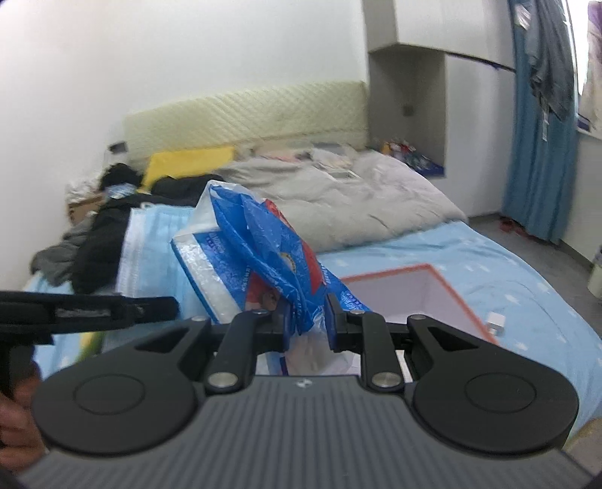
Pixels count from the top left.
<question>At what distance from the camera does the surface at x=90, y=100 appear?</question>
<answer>Approximately 154.7 cm</answer>
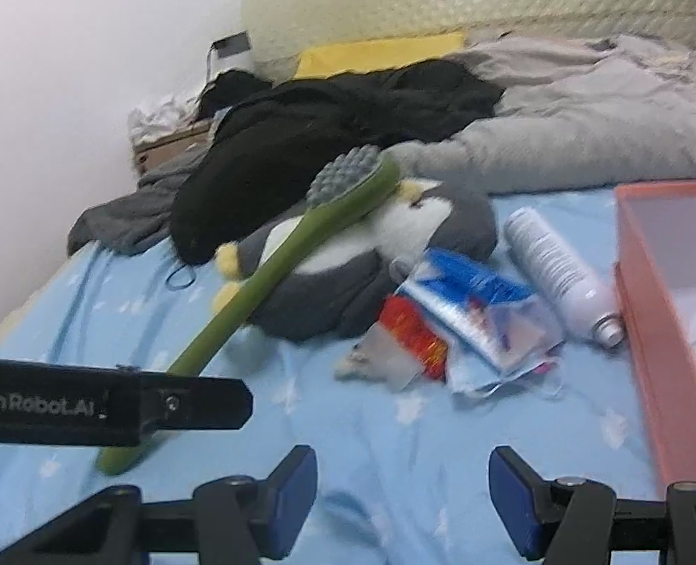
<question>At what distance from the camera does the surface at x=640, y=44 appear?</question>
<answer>Approximately 118.1 cm</answer>
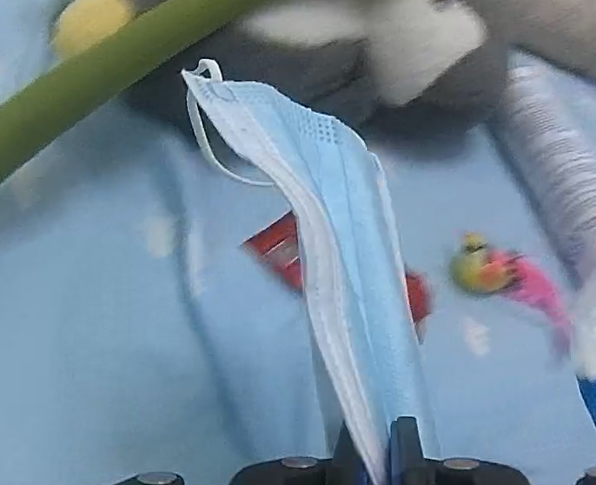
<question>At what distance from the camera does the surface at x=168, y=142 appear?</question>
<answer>Approximately 34.5 cm</answer>
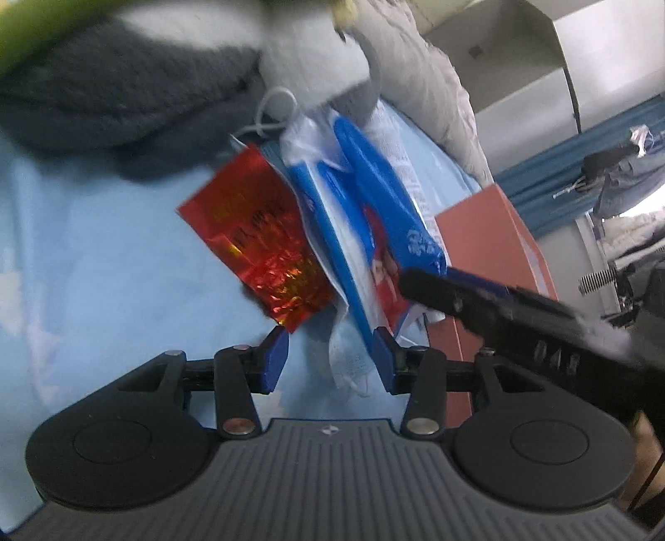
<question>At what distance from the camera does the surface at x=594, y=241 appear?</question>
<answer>Approximately 161.1 cm</answer>
